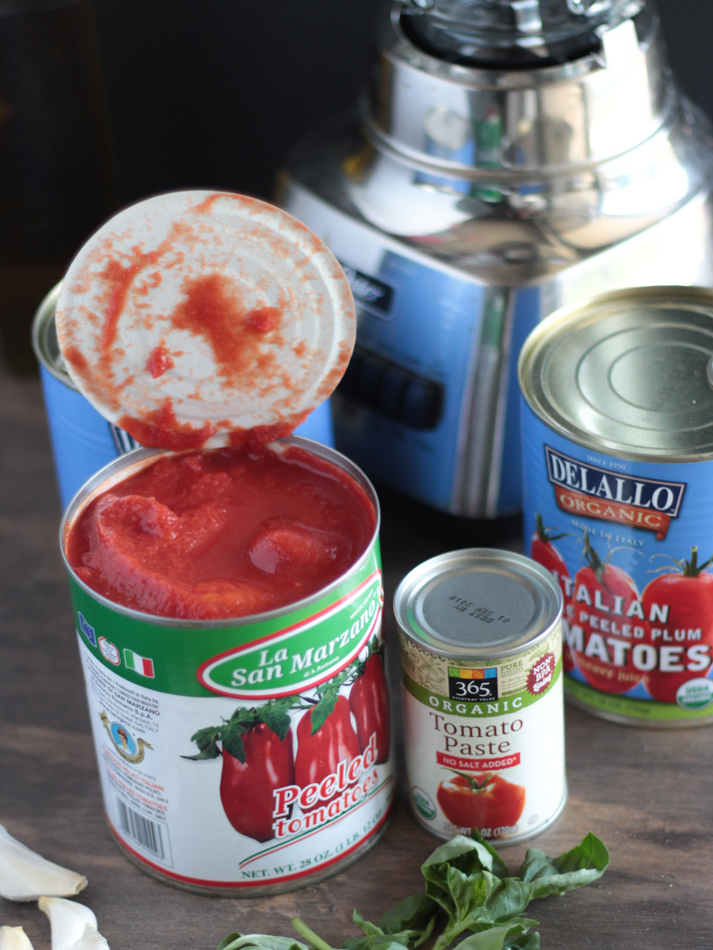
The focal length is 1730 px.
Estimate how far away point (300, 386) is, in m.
0.563
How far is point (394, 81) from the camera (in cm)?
64.6
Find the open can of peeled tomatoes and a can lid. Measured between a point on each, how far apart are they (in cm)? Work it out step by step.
Open can of peeled tomatoes: pixel (223, 552), depth ≈ 54.9 cm
Can lid: pixel (204, 319), depth ≈ 55.8 cm
Difference in the image plane ≈ 7.5 cm
Depth difference = 55.8 - 54.9 = 0.9 cm
Distance = √(difference in the image plane² + depth difference²) = √(7.5² + 0.9²) = 7.6 cm
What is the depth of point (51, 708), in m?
0.643
